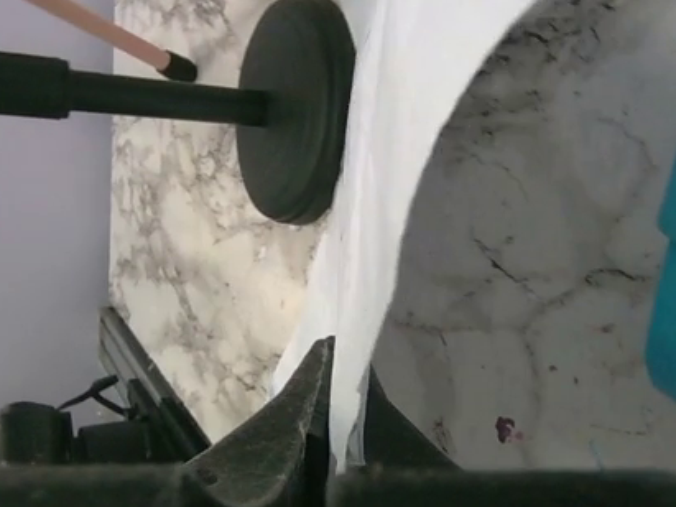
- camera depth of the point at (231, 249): 41.8 cm
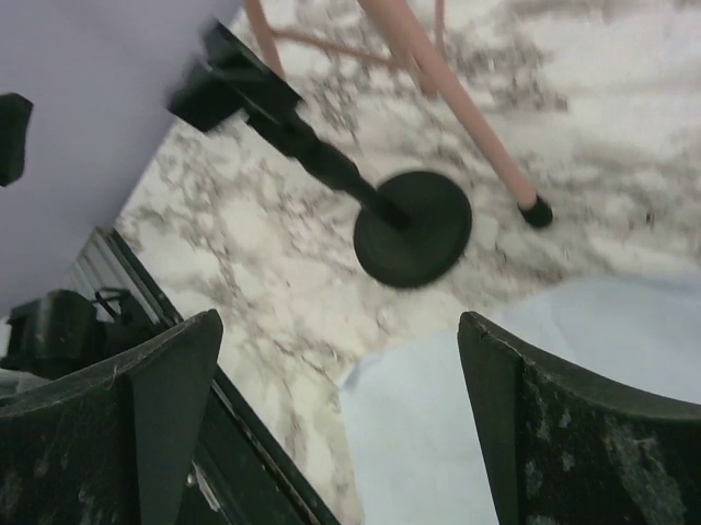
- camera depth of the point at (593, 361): 26.8 cm
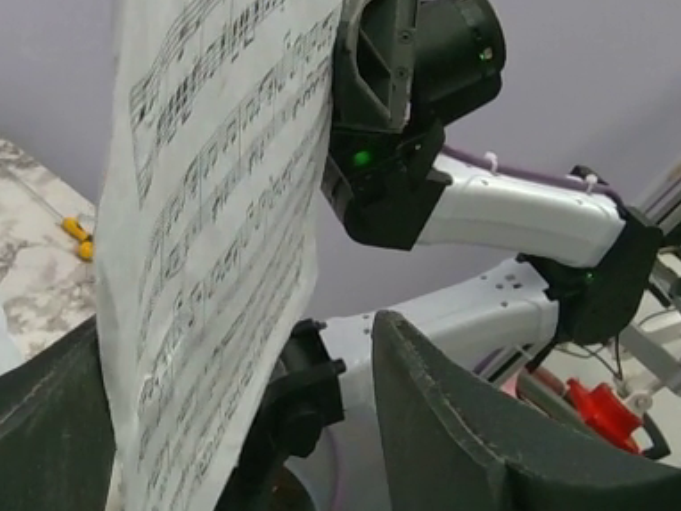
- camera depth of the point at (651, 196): 80.6 cm
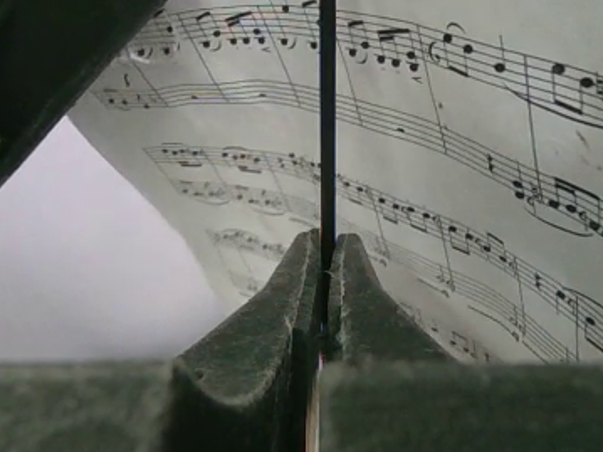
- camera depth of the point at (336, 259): 12.4 cm
